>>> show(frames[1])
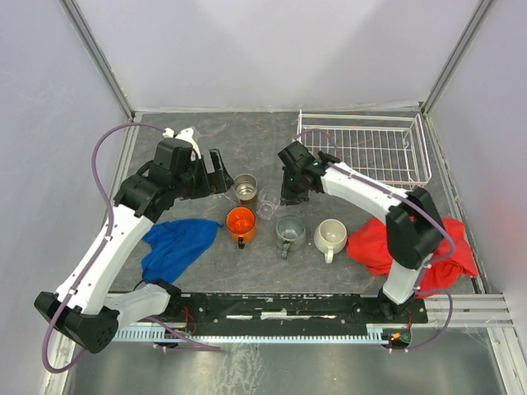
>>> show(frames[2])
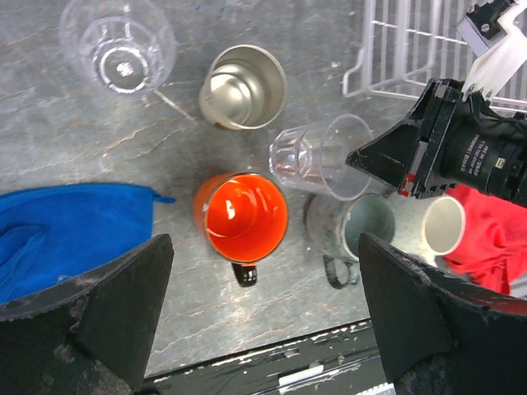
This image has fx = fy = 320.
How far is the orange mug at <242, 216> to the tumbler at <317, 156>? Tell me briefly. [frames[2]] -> Best guess: 118 mm.
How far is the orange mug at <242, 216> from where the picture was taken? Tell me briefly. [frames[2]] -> 387 mm from the camera.
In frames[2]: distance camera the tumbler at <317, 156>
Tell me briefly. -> About 329 mm.
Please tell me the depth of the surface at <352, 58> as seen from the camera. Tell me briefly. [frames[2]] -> 436 mm.
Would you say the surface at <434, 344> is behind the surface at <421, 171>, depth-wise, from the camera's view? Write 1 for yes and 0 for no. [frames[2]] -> 0
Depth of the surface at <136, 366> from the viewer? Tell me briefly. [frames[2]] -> 107 mm, roughly.
